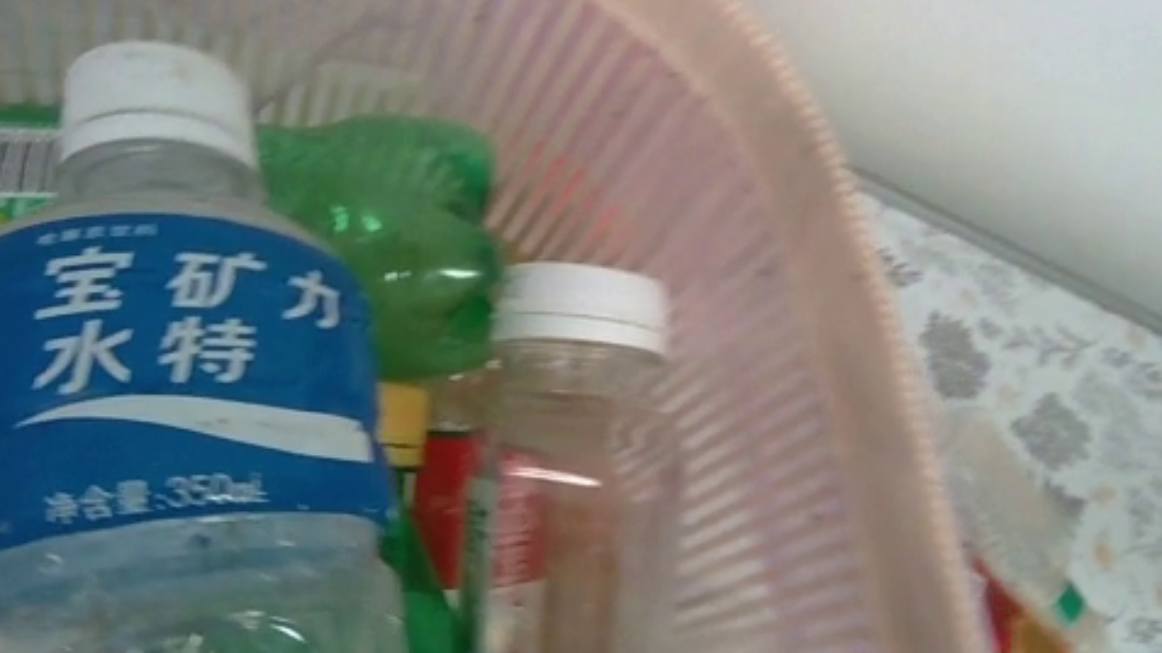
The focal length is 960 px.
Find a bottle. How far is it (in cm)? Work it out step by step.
Pixel: (578, 542)
Endpoints: (481, 600), (668, 600)
Size in pixels = 668 - 481 = 187 px
Actual size: about 4.3 cm
Depth = focal length * actual size / size in pixels = 960 * 4.3 / 187 = 22.1 cm
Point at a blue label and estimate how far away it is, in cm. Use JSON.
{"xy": [166, 366], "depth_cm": 13.4}
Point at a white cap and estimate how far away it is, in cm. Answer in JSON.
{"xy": [135, 91], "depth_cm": 16.6}
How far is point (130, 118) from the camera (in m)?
0.163
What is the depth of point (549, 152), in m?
0.234
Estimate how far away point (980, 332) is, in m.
0.652
